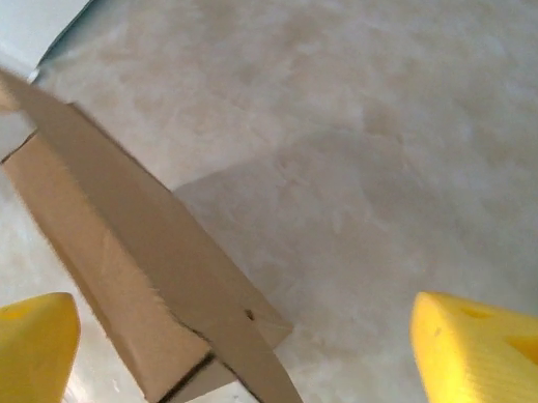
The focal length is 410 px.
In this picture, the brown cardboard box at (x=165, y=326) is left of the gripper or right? Left
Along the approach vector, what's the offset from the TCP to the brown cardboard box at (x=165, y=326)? Around 4.9 cm
